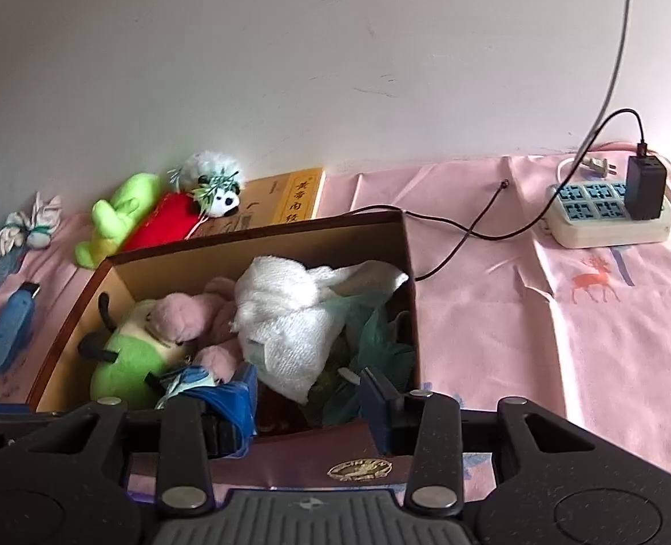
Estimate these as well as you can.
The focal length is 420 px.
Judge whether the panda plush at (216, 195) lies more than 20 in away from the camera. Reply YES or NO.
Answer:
YES.
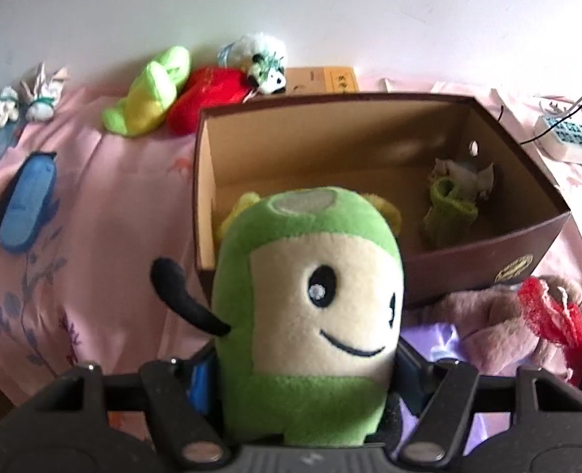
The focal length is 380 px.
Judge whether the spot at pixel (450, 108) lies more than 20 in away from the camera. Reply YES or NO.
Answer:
NO.
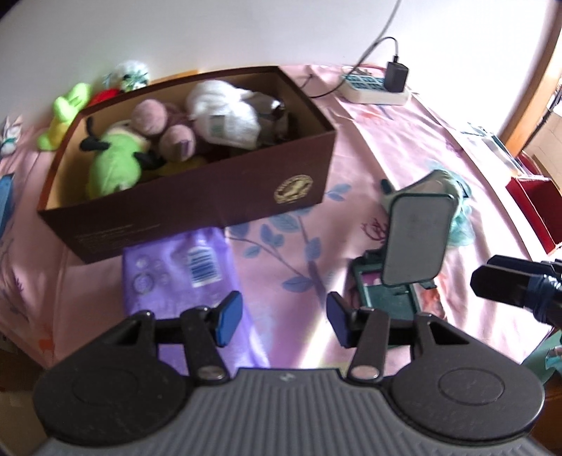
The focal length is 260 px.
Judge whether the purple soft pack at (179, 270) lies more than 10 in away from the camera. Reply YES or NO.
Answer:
NO.
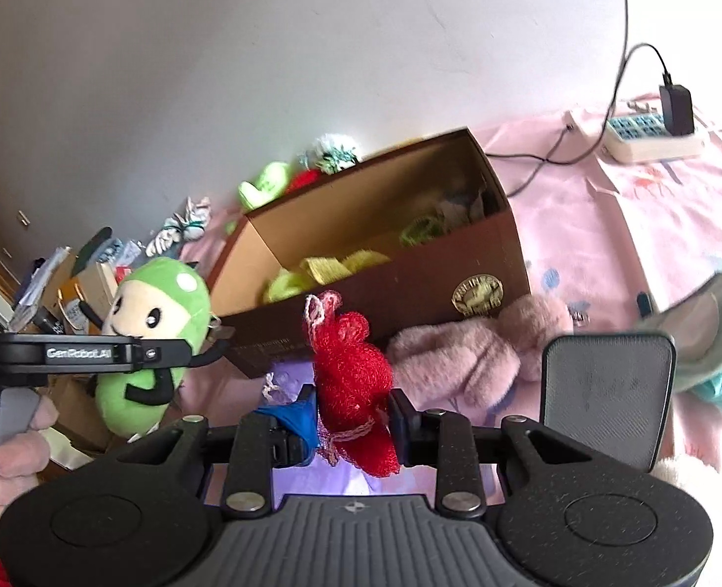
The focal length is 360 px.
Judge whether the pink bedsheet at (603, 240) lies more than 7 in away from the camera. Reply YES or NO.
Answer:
YES.
